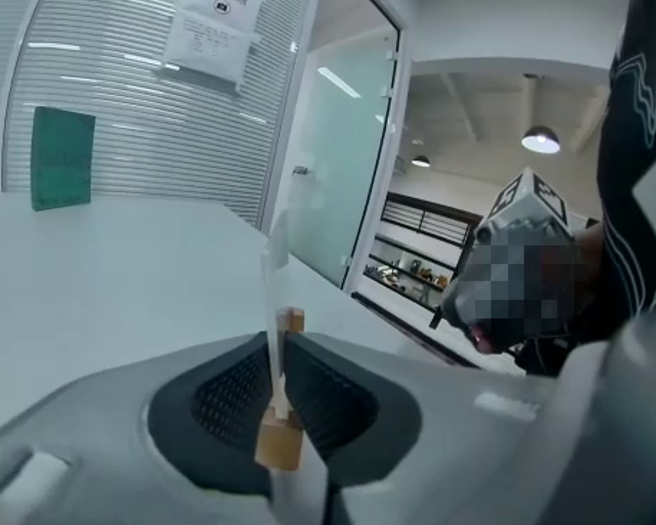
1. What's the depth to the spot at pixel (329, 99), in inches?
67.5 in
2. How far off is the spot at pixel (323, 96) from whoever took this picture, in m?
1.746 m
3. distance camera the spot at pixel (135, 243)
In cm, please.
30.1 cm
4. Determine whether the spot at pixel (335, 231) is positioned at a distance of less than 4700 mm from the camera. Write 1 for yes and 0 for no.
1
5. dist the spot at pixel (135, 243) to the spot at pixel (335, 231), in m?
1.685 m
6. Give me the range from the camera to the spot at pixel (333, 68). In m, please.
1.602 m
